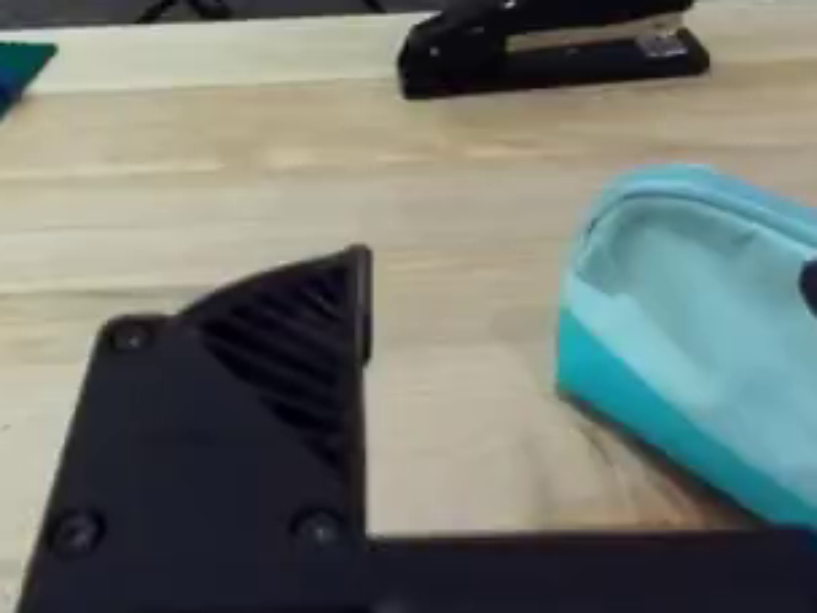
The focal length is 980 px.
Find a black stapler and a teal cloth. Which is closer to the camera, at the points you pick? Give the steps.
Black stapler: pixel (587, 28), depth ≈ 57.2 cm
Teal cloth: pixel (694, 353), depth ≈ 33.8 cm
Comparison: 33.8 < 57.2
Closer: teal cloth
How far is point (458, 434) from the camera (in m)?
0.38
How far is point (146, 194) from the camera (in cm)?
50.9
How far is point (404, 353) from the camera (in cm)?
40.9
